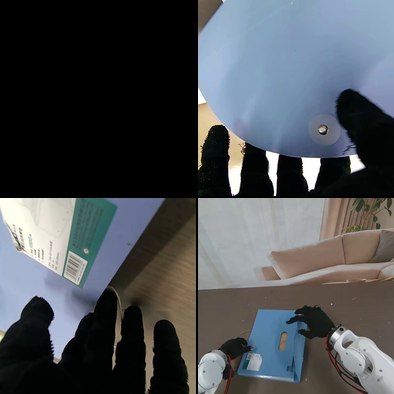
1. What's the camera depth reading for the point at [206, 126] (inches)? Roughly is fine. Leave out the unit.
17
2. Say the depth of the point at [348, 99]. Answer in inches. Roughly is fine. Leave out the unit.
3
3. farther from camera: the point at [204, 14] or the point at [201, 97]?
point at [201, 97]
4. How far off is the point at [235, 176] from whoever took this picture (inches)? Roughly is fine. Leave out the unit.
16
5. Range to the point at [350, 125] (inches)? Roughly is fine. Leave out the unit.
3
